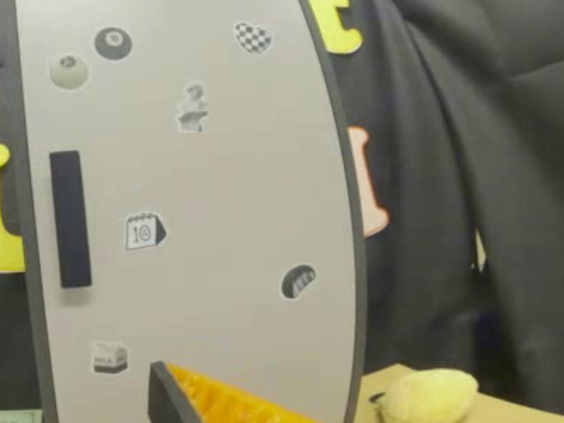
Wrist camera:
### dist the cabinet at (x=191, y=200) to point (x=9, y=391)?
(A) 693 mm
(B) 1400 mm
(A) 693 mm

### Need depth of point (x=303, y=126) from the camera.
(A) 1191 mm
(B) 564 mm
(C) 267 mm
(B) 564 mm

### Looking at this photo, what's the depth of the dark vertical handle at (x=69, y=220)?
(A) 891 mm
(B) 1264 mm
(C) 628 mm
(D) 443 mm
(D) 443 mm

